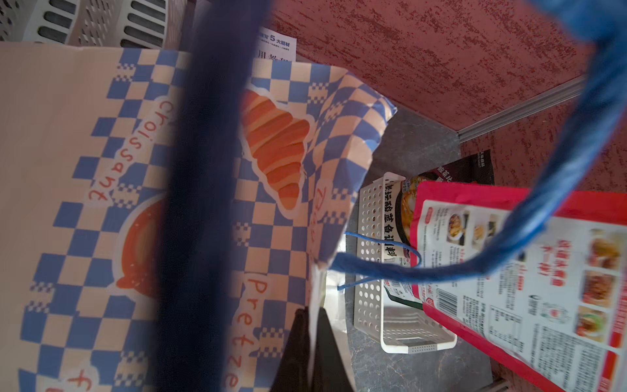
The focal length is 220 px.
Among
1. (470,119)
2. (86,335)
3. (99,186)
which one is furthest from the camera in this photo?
(470,119)

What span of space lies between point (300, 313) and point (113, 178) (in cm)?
12.5

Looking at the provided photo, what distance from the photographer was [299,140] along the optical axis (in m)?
0.130

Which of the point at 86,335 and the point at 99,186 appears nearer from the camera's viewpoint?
the point at 86,335

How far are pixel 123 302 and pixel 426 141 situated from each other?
0.737 metres

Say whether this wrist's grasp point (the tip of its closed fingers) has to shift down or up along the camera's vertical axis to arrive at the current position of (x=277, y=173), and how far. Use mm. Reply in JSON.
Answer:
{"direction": "up", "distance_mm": 62}

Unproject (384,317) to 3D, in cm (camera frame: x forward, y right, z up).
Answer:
(46.6, 15.5, -24.4)

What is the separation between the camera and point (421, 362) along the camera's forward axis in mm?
491

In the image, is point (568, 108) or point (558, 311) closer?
point (558, 311)

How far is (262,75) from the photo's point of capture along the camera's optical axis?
14.6 cm

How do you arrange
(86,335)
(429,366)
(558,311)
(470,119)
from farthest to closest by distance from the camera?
(470,119), (429,366), (558,311), (86,335)

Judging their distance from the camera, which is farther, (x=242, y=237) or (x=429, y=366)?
(x=429, y=366)

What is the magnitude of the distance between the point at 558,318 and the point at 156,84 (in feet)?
1.006

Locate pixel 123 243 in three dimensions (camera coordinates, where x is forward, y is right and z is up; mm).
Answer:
(115, -99, -24)

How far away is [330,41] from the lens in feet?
1.625

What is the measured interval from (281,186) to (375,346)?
1.479ft

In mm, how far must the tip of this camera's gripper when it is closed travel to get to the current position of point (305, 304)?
9

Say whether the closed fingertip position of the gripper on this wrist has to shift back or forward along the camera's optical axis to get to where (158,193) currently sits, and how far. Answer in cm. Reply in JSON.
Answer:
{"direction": "forward", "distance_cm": 3.1}

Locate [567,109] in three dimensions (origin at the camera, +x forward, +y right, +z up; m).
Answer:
(0.597, 0.698, 0.216)

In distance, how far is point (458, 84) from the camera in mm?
603

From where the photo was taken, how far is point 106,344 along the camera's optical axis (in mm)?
101

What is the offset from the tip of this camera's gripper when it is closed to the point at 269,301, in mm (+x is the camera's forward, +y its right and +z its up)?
(18, -22, -1)

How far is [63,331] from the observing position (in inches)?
3.88

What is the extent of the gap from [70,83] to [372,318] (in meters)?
0.456

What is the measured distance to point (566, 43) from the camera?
1.575ft

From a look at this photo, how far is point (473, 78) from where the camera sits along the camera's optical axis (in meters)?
0.582

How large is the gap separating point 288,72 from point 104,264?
0.143m
